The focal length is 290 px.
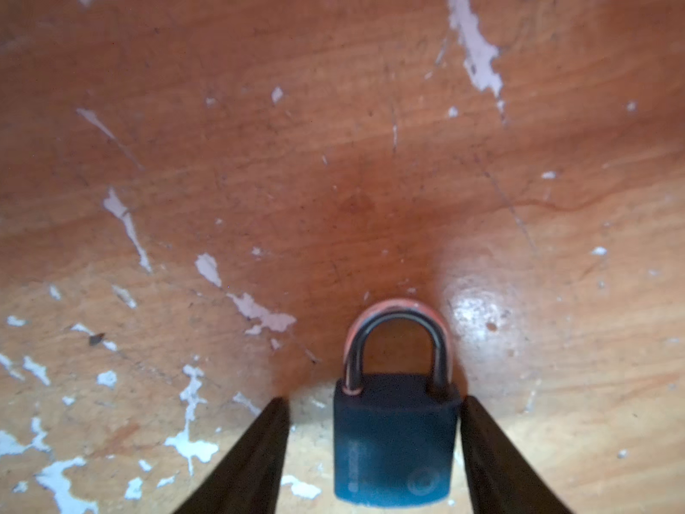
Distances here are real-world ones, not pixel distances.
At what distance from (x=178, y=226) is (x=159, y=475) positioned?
0.288 feet

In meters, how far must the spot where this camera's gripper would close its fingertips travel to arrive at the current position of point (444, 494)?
0.033

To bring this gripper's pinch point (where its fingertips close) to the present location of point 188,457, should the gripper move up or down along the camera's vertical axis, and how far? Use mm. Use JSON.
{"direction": "down", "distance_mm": 18}

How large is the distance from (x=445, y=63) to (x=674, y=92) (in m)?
0.060

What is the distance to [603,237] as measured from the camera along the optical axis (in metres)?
0.076

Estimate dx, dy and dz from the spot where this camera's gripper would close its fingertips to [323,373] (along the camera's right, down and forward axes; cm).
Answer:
(-1.5, -1.2, 0.1)

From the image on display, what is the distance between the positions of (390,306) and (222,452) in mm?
79

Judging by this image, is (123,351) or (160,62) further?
(123,351)

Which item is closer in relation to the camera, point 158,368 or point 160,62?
point 160,62

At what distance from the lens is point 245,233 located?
85 millimetres

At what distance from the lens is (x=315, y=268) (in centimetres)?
8.6

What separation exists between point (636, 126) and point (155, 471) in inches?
7.21

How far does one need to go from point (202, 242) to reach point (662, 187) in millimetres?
130

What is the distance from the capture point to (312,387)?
9.8cm

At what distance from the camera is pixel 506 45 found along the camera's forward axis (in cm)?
6.6

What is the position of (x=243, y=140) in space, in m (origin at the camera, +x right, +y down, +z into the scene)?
(-0.025, -0.029, 0.078)

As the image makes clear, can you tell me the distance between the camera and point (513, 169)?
0.241 ft

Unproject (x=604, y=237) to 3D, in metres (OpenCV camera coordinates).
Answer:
(0.076, -0.005, 0.076)

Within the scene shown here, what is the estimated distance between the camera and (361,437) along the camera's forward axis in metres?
0.085

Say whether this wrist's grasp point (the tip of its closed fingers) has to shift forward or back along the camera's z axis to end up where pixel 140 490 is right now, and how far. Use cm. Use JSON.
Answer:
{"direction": "forward", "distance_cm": 2.1}

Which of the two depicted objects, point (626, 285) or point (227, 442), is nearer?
point (626, 285)

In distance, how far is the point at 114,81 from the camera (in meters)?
0.077

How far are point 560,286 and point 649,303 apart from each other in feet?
0.097

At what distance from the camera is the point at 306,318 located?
0.299 ft

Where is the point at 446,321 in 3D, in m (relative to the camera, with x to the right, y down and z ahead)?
(0.033, 0.019, 0.087)
